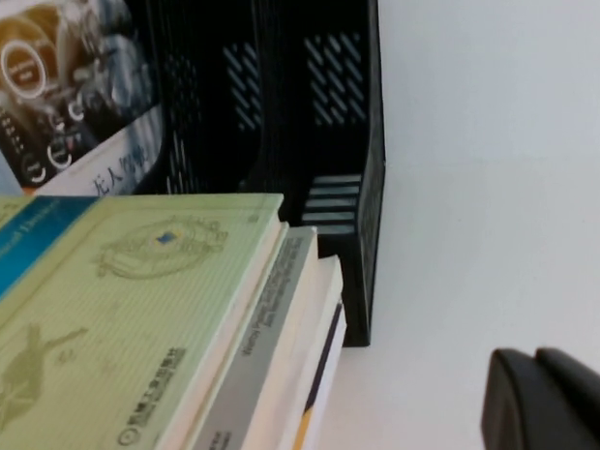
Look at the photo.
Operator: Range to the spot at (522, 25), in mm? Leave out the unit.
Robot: 529
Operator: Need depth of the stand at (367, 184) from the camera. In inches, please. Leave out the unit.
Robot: 16.1
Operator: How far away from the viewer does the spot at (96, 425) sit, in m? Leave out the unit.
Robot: 0.198
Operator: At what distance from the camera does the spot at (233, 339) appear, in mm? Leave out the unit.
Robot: 249
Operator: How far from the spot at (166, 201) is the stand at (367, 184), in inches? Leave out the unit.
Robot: 5.8
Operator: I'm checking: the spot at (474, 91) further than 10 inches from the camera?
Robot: Yes
